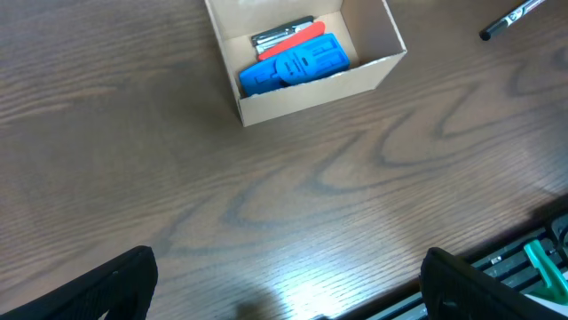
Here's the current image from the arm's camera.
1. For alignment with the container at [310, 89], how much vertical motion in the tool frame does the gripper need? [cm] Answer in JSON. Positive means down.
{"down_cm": -0.2}
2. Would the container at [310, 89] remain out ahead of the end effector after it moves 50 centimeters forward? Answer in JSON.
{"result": false}
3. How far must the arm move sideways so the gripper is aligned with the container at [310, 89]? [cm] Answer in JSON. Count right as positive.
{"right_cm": 2.7}
